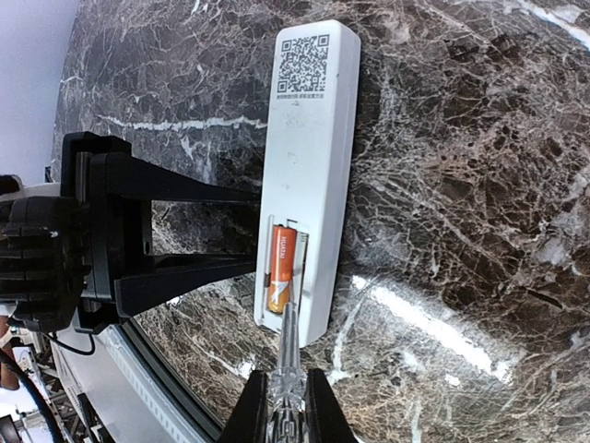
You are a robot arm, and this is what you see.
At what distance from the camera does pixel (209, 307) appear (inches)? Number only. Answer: 8.5
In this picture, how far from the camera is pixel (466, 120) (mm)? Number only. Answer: 107
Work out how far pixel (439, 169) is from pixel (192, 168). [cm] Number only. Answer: 15.7
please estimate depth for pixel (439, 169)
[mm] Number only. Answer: 116
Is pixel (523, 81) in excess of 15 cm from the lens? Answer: No.
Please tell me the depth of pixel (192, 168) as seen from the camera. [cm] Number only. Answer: 20.9
